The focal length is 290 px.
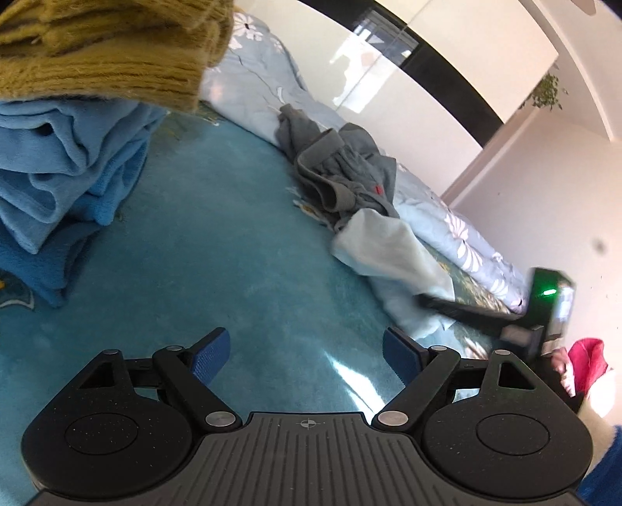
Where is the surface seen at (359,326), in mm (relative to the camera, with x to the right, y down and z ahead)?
(59, 68, 331)

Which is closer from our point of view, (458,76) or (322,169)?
(322,169)

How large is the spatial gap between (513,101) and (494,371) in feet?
8.056

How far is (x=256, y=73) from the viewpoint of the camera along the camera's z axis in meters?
0.761

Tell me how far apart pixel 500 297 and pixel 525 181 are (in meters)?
2.473

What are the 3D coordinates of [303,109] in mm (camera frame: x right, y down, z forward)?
(-20, -570, 942)

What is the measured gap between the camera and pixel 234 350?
210 millimetres

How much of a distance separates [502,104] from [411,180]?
1182 millimetres

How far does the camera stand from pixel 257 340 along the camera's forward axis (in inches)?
9.09

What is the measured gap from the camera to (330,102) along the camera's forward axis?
5.460ft

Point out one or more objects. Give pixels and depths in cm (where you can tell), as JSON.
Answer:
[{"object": "bedspread", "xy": [218, 264], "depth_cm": 26.6}, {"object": "olive knit", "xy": [108, 51]}, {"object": "pale floral duvet", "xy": [458, 234]}, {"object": "grey garment", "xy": [343, 176]}]

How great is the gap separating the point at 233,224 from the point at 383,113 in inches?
70.69

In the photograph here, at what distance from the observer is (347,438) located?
55 millimetres

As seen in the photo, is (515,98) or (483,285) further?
(515,98)

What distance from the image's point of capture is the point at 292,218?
426mm

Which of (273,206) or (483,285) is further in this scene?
(483,285)

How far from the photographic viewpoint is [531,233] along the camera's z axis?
222.5 cm

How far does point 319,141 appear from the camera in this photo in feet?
1.659
